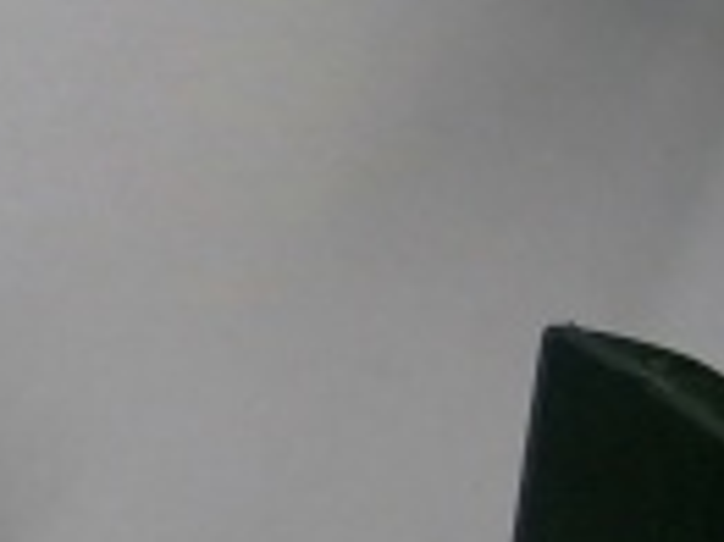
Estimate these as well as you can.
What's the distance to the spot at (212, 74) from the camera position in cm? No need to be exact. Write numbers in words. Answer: twenty-three centimetres
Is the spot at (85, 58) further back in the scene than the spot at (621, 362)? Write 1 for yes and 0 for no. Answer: 1
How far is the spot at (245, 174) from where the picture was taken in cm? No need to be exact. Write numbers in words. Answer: twenty-two centimetres
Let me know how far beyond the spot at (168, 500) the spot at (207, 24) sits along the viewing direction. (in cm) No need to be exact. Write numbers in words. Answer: six centimetres
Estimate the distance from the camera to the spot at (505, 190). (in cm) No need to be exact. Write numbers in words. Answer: twenty-five centimetres
